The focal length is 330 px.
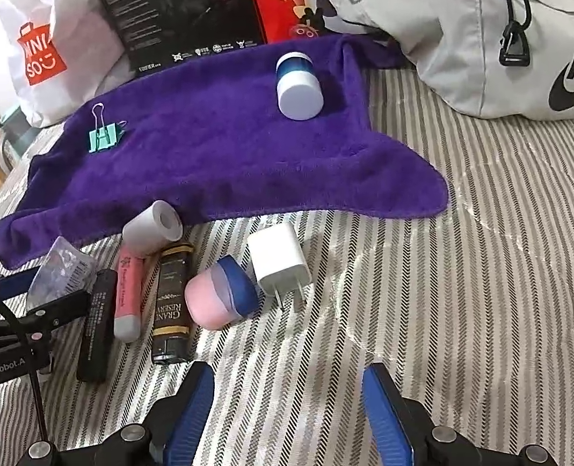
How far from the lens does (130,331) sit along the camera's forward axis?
17.5cm

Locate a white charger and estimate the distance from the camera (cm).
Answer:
(280, 259), 16.6 cm

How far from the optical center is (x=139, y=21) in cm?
35.6

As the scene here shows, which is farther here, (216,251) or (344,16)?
(344,16)

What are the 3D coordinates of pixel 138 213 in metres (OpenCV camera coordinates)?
(-0.104, -0.016, 0.216)

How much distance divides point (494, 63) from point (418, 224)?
148 mm

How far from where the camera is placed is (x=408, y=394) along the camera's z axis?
0.13 metres

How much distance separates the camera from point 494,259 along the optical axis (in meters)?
0.17

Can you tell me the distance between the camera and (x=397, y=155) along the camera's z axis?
178 millimetres

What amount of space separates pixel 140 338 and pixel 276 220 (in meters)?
0.11

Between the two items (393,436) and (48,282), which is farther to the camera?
(48,282)

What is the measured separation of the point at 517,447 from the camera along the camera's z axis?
0.10m

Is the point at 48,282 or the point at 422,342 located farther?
the point at 48,282

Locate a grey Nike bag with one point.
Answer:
[522,21]

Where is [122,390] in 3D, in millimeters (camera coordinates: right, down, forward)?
(-99, 89, 161)

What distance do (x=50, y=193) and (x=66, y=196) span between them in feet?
0.07

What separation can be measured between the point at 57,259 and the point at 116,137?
173 mm

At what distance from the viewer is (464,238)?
178 millimetres

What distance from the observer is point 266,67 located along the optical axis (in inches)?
12.56
